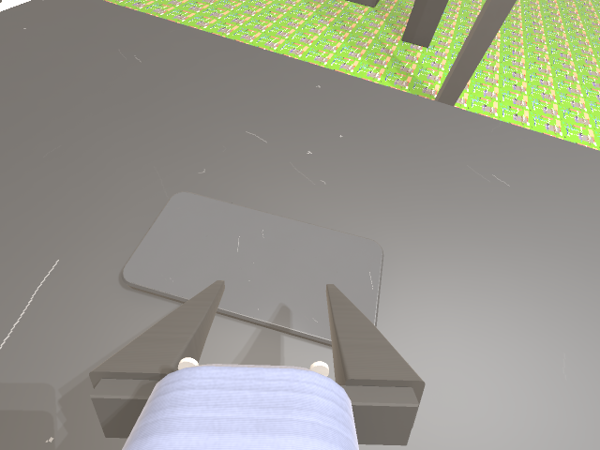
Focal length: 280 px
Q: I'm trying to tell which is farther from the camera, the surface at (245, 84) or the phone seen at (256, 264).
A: surface at (245, 84)
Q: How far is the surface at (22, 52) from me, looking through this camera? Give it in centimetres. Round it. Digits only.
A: 30
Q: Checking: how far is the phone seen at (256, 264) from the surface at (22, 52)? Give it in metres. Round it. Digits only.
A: 0.36
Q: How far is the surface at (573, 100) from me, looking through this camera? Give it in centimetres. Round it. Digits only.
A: 164
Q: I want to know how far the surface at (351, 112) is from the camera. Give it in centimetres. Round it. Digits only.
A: 29
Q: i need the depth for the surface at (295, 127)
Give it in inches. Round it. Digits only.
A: 11
